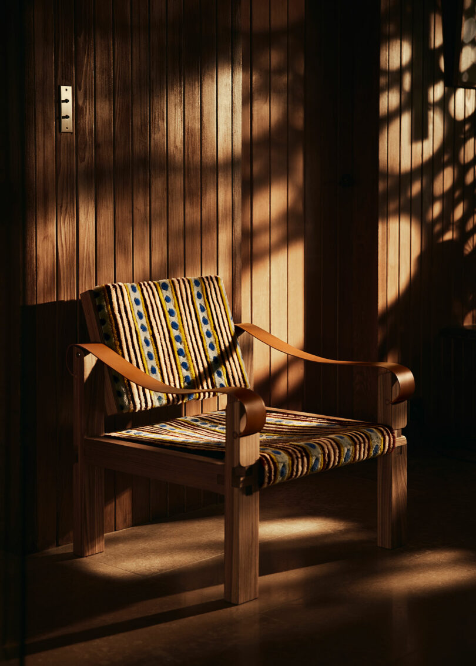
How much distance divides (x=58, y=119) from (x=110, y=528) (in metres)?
1.37

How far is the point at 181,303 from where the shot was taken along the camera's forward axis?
284 centimetres

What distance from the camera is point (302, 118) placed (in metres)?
3.83

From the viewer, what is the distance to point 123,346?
2.60 m

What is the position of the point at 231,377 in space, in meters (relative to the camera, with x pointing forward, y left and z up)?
(2.90, 0.02, -0.15)

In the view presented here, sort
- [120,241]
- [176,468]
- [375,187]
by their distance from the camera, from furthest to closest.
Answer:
[375,187] > [120,241] > [176,468]

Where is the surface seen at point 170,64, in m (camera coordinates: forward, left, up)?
(2.93, 0.24, 0.93)

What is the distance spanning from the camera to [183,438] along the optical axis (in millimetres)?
2529

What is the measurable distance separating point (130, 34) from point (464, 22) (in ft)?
6.82

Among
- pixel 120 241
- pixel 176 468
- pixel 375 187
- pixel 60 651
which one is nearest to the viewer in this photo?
pixel 60 651

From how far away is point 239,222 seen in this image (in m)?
3.23

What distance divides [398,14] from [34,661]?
319 centimetres

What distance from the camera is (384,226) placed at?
12.9 ft

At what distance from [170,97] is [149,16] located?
0.27 metres

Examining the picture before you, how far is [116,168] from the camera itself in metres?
2.80

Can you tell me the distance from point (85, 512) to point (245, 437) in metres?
0.71

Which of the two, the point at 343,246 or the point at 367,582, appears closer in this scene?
the point at 367,582

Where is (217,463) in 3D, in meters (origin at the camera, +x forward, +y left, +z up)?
(2.28, 0.06, -0.35)

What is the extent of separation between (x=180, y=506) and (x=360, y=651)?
125 cm

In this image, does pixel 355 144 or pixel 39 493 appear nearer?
pixel 39 493

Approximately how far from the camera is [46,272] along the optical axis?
263 centimetres

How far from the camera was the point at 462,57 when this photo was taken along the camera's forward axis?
419 centimetres

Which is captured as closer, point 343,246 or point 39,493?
point 39,493
